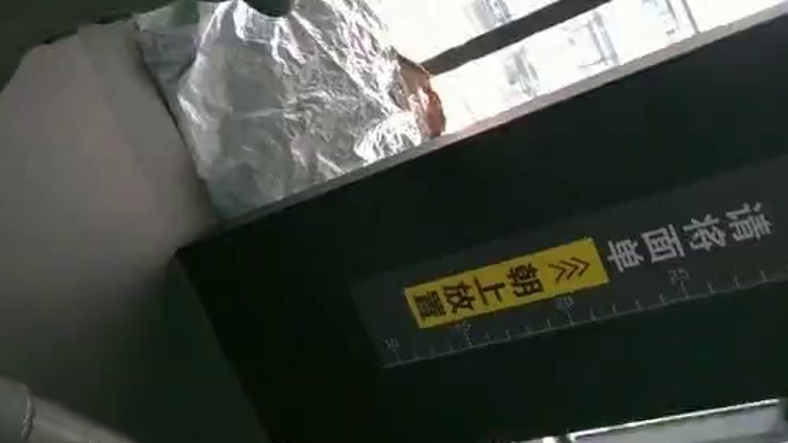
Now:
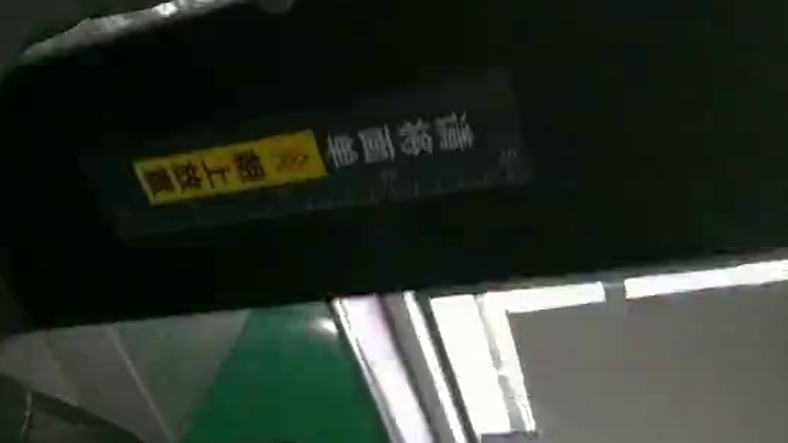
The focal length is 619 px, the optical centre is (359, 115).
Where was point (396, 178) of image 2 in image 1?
[687, 276]
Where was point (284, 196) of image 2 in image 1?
[564, 308]
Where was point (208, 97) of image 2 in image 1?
[481, 215]
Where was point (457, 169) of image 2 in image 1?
[757, 263]
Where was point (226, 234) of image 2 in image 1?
[501, 356]
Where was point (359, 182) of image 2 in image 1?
[646, 285]
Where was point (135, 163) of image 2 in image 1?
[405, 289]
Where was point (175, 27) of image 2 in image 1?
[448, 153]
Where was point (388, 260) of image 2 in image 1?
[686, 369]
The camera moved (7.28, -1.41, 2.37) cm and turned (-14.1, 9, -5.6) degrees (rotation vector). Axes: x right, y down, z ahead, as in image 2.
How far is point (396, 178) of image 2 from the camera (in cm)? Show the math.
In image 1: (687, 276)
Lens distortion: small
Corrected for the turn = (687, 276) rotated by (14.1, -9, 5.6) degrees = (554, 139)
Disparity in x = 554 - 396 = 158 px
Pixels from centre = 554 - 359 = 195 px
Depth = (focal length * move right - pixels from centre * move ahead) / disparity = (619 * 7.28 - 195 * 2.37) / 158 = (4506.32 - 462.15) / 158 = 4044.17 / 158 = 25.6 cm
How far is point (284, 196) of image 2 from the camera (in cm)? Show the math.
In image 1: (564, 308)
Lens distortion: small
Corrected for the turn = (564, 308) rotated by (14.1, -9, 5.6) degrees = (443, 159)
Disparity in x = 443 - 284 = 159 px
Pixels from centre = 443 - 359 = 84 px
Depth = (focal length * move right - pixels from centre * move ahead) / disparity = (619 * 7.28 - 84 * 2.37) / 159 = (4506.32 - 199.08) / 159 = 4307.24 / 159 = 27.1 cm
